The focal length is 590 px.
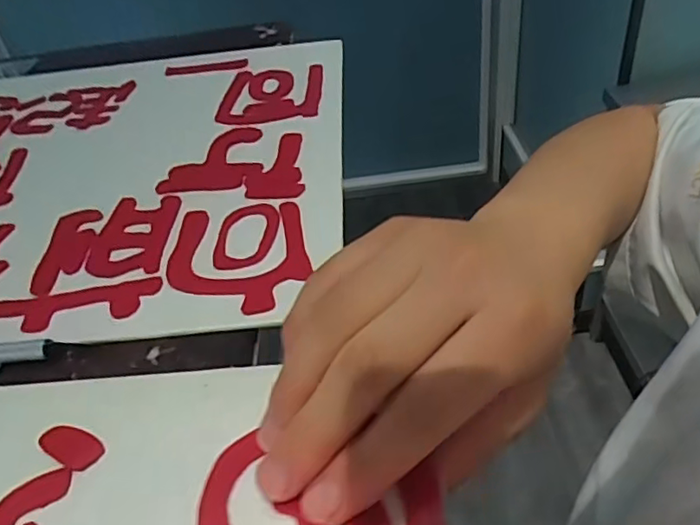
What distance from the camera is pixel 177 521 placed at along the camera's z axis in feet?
0.575

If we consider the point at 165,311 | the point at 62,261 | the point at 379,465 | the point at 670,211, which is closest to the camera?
the point at 379,465

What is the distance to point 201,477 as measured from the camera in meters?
0.184

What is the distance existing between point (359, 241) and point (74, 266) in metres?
0.143

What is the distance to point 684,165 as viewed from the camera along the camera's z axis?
1.011 ft

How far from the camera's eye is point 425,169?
2.301 metres

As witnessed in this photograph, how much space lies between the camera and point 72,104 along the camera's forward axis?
41.5 cm

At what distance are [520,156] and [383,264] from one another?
2.463 m

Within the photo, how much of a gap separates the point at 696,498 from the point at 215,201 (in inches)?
9.56

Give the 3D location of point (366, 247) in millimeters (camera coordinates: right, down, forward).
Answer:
(6, -5, 202)

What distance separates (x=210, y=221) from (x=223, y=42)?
232 millimetres

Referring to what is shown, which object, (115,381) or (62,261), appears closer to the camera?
(115,381)

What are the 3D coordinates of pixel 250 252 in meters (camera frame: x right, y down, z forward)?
(-0.044, -0.004, 0.264)

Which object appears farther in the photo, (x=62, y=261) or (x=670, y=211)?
(x=670, y=211)

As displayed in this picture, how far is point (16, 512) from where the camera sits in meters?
0.180

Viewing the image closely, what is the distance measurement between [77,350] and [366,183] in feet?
6.931

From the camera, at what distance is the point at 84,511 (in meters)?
0.180

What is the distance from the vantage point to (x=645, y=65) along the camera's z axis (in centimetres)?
137.1

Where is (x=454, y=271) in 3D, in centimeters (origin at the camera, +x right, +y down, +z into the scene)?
(3.2, 0.3, 17.7)

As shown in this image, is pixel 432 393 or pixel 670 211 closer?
pixel 432 393

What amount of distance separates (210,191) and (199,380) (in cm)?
12.6

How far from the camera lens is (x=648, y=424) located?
0.259 m

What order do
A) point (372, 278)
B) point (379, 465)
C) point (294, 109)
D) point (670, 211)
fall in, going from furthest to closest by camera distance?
point (294, 109) > point (670, 211) > point (372, 278) > point (379, 465)
